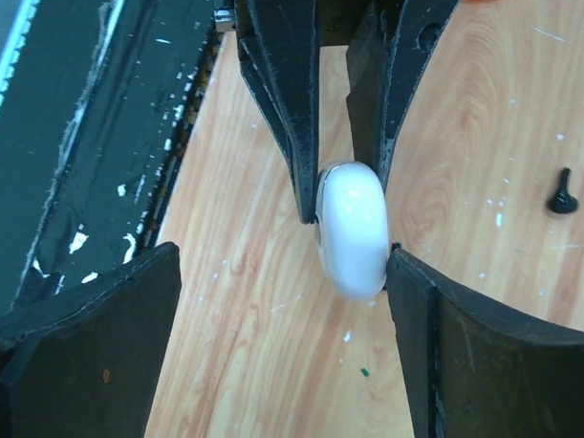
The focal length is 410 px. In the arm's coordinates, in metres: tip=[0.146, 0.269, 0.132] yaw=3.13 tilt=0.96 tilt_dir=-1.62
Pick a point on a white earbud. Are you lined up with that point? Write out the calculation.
White earbud: pixel (352, 208)
Spot straight below the gripper: (282, 249)
Offset right in the picture ≈ 0.024 m
Offset up in the picture ≈ 0.016 m
Picture right, in the arm's axes = (cos(yaw), sin(yaw)) = (cos(3.13), sin(3.13)) = (-1.000, 0.012)
Picture up, in the arm's axes = (-sin(yaw), cos(yaw)) = (-0.012, -1.000)
Move = offset right * picture right + offset up * picture up = 0.024 * (-1.000, 0.012) + 0.016 * (-0.012, -1.000) = (-0.024, -0.016) m
Target = tip + move = (0.146, 0.269) + (-0.024, -0.016) = (0.122, 0.253) m
Length of the move = sqrt((-0.024)^2 + (-0.016)^2) = 0.029 m
Lined up (within 0.02 m)? 0.029 >= 0.02, so no
